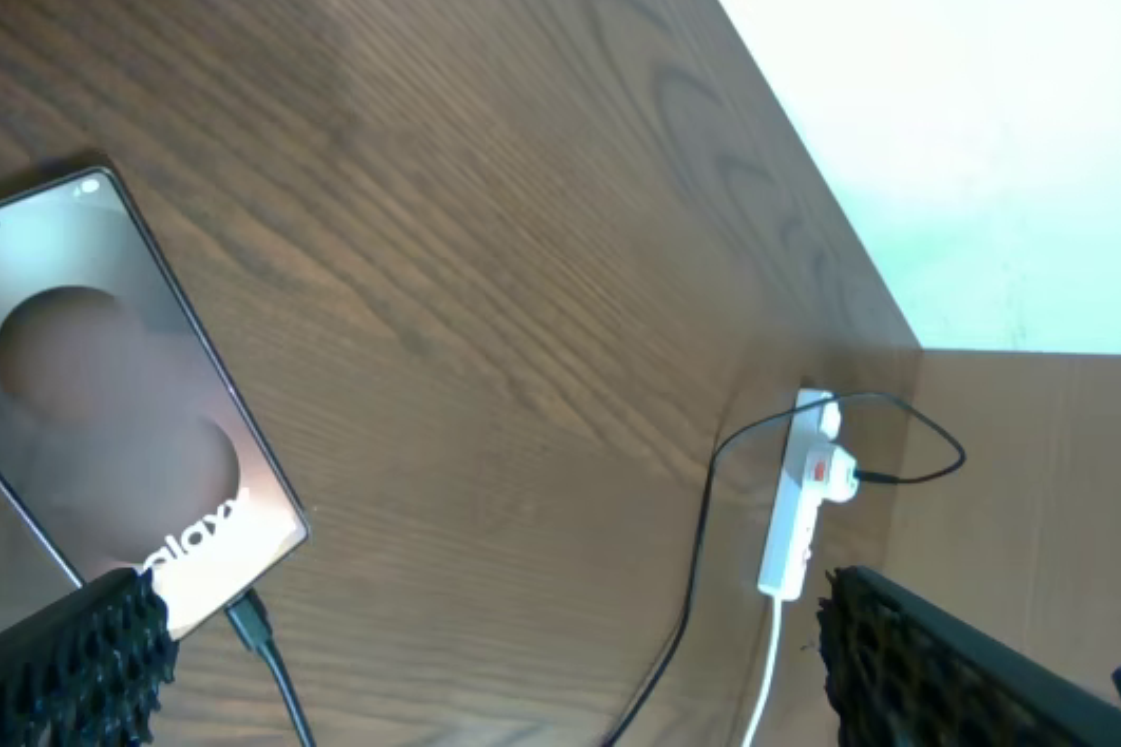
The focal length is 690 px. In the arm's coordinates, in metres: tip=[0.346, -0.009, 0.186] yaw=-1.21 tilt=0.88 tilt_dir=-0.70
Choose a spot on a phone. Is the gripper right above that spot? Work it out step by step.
Phone: at (24, 302)
Where the gripper would land: (74, 440)
Error right in the image ≈ -0.013 m
Error up in the image ≈ 0.045 m
Image right, in the arm's axes = (cos(yaw), sin(yaw)) = (cos(-1.21), sin(-1.21)) = (0.353, -0.936)
Image up, in the arm's axes = (-sin(yaw), cos(yaw)) = (0.936, 0.353)
Move = error right · image right + error up · image up = -0.013 · (0.353, -0.936) + 0.045 · (0.936, 0.353) = (0.038, 0.028) m
New position = tip + move = (0.346, -0.009) + (0.038, 0.028) = (0.384, 0.019) m
Length of the move = √(0.038² + 0.028²) = 0.047 m
Lined up (within 0.02 m)? 0.047 ≥ 0.02, so no
